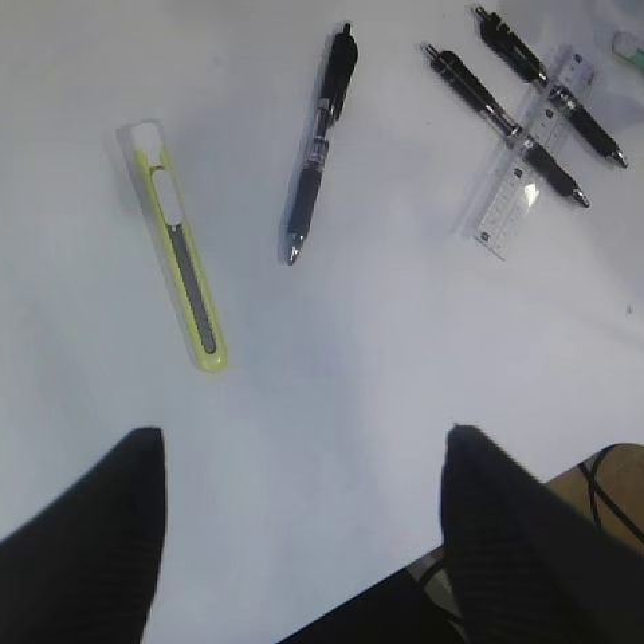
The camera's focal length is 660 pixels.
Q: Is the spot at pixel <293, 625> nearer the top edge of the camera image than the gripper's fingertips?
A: no
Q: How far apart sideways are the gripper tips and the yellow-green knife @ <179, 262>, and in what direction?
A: 6.1 cm left
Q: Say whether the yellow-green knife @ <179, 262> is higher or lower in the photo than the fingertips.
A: higher
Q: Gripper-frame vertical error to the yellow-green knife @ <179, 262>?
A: 2.8 cm down
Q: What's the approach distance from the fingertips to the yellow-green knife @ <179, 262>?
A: roughly 21.3 cm
